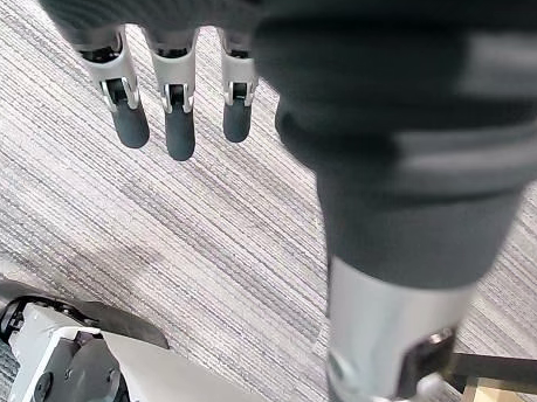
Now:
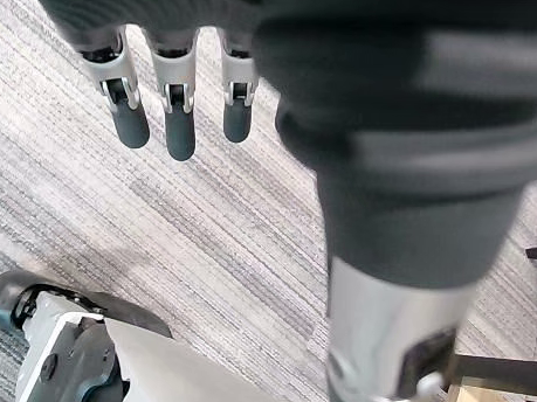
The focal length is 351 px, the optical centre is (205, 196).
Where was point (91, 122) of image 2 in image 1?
[79, 123]
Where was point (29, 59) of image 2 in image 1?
[12, 60]
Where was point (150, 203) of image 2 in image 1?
[142, 206]
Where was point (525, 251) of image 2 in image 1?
out of view
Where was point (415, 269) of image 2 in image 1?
on the gripper
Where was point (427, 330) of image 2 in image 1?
on the gripper
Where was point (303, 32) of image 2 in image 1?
on the gripper
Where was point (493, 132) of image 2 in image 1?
on the gripper
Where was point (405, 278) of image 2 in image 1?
on the gripper
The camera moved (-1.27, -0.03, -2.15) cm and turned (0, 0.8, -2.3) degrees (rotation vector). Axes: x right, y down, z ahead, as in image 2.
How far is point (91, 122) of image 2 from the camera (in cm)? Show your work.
Match in image 1: (79, 123)
Lens distortion: small
With the camera's turn undone = (79, 123) rotated by (0, -0.8, 2.3) degrees = (76, 118)
Disparity in x = 76 − 91 = -15 px
Pixels from centre = 76 − 205 = -129 px
Depth = (focal length × move right − pixels from centre × move ahead) ÷ disparity = (351 × (-1.27) − (-129) × (-2.15)) ÷ (-15) = (-445.77 − 277.35) ÷ (-15) = -723.12 ÷ (-15) = 48.2 cm
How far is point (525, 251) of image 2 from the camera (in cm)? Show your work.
Match in image 1: out of view, so can't triangulate
Depth ≈ 65.3 cm
